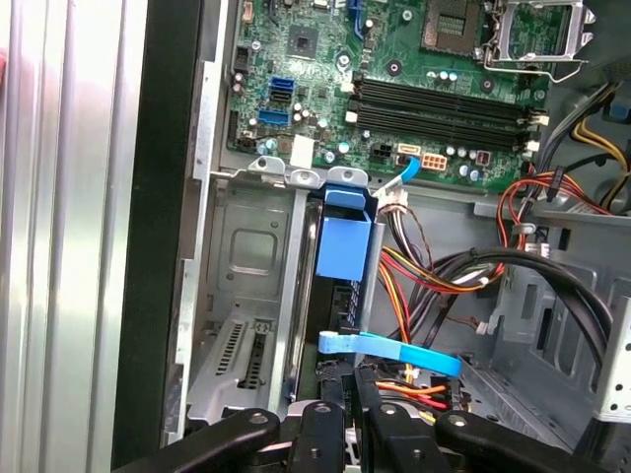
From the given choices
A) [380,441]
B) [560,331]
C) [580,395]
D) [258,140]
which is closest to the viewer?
[380,441]

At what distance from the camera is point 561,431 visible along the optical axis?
248mm

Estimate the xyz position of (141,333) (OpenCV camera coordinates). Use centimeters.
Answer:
(-6.8, 3.6, 15.2)

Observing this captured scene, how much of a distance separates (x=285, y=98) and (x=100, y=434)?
325mm

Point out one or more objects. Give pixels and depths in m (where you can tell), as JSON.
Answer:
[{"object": "disk", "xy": [344, 247], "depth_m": 0.171}, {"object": "metal drive cage", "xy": [251, 256], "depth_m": 0.325}, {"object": "flat blue cable", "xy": [394, 349]}]

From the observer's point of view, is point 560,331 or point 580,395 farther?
point 560,331

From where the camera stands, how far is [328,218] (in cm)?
16.9

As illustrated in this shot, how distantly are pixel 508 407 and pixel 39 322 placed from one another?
1.192 ft

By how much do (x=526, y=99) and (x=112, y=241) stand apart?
353 millimetres

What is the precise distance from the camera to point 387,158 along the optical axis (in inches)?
12.03

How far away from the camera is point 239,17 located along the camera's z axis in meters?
0.286

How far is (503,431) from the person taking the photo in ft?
0.340

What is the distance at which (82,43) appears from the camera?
29.8 cm

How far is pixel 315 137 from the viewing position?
0.299 meters

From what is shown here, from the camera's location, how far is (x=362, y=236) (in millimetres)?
171

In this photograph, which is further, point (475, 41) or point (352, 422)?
point (475, 41)

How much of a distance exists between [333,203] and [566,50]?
0.811 ft

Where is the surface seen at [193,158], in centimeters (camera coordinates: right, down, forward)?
(-4.7, -3.2, 15.1)
